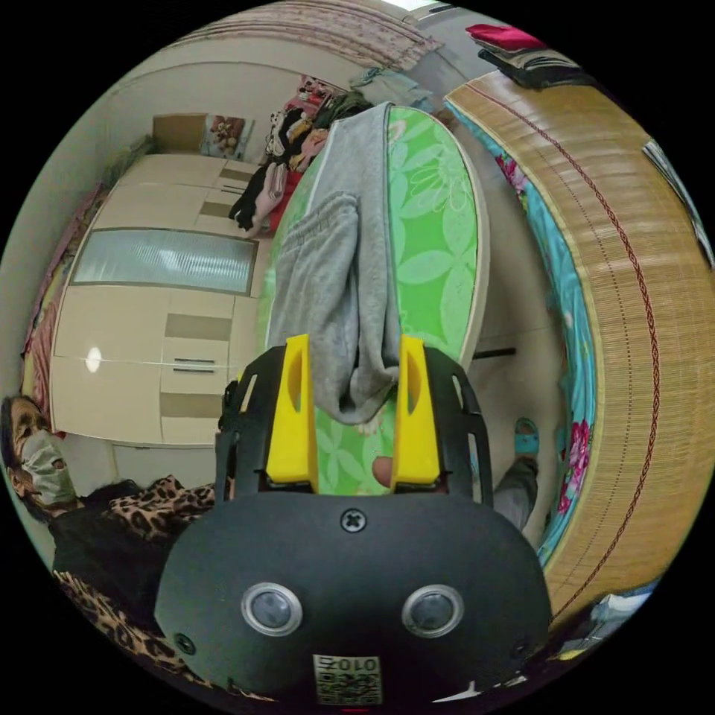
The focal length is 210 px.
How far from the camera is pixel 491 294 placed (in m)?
0.89
